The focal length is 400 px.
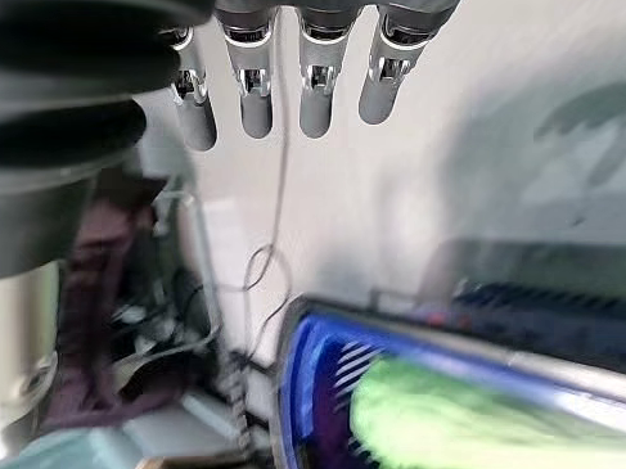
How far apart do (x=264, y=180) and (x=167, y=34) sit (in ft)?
2.847

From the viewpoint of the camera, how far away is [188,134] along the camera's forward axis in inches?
6.48

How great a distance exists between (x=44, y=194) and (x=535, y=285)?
63.1cm

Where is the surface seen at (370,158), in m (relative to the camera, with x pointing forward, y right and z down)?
(0.736, 0.102, -0.137)

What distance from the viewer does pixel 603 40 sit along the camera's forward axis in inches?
19.22

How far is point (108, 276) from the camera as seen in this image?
100.9 centimetres

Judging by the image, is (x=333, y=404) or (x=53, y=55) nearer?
(x=53, y=55)

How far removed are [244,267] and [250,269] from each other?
0.031m

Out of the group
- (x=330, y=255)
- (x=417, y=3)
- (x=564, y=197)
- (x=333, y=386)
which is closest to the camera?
(x=417, y=3)

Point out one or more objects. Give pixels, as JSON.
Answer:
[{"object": "green cabbage", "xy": [513, 442]}]

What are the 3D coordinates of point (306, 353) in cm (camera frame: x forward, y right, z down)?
(38.4, -0.7, 11.1)

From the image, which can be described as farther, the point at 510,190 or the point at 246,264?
the point at 246,264

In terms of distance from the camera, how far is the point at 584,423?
0.265 m

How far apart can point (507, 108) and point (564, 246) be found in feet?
0.645

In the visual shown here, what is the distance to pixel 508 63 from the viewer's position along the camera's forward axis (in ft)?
1.843

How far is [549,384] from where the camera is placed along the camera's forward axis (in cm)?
24.6

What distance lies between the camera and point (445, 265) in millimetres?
669

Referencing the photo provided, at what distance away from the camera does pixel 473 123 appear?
607 mm
